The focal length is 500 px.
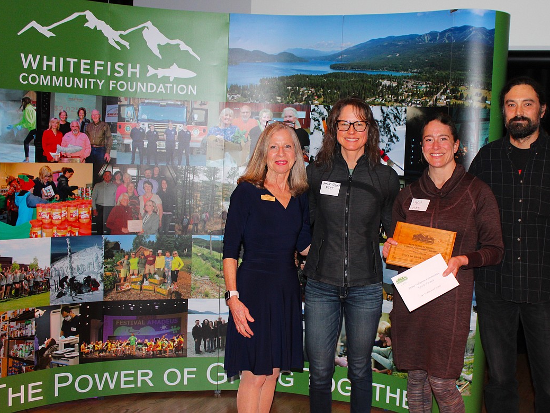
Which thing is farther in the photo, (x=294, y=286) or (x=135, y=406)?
(x=135, y=406)

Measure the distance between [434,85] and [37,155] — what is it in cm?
260

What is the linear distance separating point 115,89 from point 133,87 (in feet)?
0.38

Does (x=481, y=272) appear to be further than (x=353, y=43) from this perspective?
No

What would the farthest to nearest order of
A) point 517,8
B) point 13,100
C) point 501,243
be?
1. point 517,8
2. point 13,100
3. point 501,243

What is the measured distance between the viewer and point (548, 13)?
3794 millimetres

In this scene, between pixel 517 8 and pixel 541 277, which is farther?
pixel 517 8

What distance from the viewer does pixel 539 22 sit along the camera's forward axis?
3825mm

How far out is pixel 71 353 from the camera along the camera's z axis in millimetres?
3427

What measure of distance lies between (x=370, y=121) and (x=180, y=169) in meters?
1.49

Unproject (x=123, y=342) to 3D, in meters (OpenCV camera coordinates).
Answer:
(-1.06, 0.95, 3.51)

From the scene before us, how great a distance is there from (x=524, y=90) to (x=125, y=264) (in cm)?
267

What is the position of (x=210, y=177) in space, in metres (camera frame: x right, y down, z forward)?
(-0.45, -0.20, 3.51)

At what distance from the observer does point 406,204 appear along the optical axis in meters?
2.50

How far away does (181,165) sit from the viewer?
3.48 m

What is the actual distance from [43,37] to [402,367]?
2897 mm

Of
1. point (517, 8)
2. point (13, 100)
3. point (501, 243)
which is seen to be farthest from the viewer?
point (517, 8)

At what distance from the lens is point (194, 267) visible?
3528mm

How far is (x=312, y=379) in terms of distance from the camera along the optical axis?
2.58 metres

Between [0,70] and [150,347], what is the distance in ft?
6.71

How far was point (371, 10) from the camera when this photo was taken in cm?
425

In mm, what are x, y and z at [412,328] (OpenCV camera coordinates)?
(672, 596, 2426)

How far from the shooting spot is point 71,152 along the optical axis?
3.29 meters
